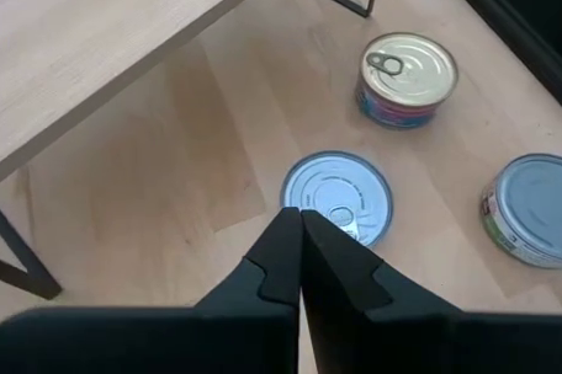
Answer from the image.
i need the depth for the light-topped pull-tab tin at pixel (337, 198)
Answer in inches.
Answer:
11.9 inches or so.
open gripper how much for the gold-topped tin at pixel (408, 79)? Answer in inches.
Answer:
3.1 inches wide.
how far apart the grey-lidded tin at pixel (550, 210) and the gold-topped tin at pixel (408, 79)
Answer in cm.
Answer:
14.6 centimetres
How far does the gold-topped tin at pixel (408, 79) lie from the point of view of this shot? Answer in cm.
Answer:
It's about 34.3 centimetres away.
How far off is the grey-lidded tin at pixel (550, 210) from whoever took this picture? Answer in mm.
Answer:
The camera is 288 millimetres from the grey-lidded tin at pixel (550, 210).
